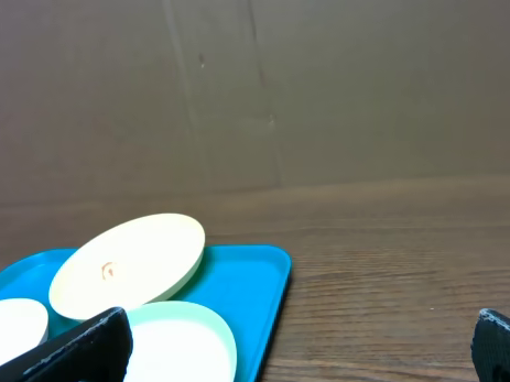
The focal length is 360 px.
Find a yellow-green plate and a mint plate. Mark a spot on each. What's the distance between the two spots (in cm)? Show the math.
Yellow-green plate: at (131, 259), depth ≈ 47.3 cm
Mint plate: at (176, 341), depth ≈ 33.8 cm
Difference in the image plane ≈ 12.0 cm
Depth difference = 47.3 - 33.8 = 13.5 cm
Straight-line distance = √(difference in the image plane² + depth difference²) = √(12.0² + 13.5²) = 18.1 cm
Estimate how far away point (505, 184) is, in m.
0.534
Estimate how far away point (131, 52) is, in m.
0.601
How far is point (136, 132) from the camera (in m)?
0.662
